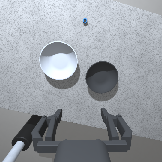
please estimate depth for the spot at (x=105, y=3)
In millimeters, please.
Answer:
373 millimeters
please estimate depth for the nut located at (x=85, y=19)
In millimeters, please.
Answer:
382 millimeters
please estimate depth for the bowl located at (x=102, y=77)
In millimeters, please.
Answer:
436 millimeters
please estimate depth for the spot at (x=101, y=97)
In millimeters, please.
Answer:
463 millimeters
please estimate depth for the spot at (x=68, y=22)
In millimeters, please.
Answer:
387 millimeters
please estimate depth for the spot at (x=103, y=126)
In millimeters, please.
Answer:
500 millimeters
